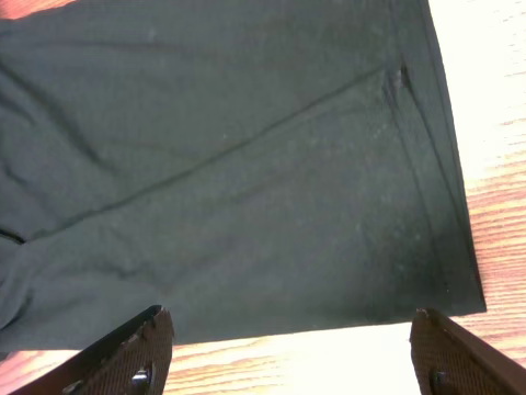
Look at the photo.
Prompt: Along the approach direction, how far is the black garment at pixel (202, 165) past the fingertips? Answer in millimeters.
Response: Estimated 211mm.

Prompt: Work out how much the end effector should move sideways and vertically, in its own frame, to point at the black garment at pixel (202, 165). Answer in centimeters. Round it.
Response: It's 8cm to the left and 3cm down.

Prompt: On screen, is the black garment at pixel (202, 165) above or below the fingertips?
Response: The black garment at pixel (202, 165) appears above the fingertips in the photo.

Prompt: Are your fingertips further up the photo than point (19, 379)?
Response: Yes.

